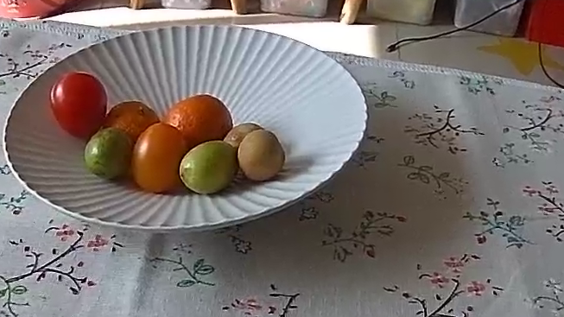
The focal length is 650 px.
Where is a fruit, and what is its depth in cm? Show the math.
Position in the image: (169, 146)
Edge pixels: (150, 193), (166, 122)
Size in the image = sqrt((166 - 150)^2 + (193 - 122)^2) = 73 px
True size: about 3.9 cm
Distance = focal length * true size / size in the image = 650 * 3.9 / 73 = 34.7 cm
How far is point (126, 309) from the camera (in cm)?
29.4
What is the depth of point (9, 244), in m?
0.317
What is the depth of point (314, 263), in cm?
33.3
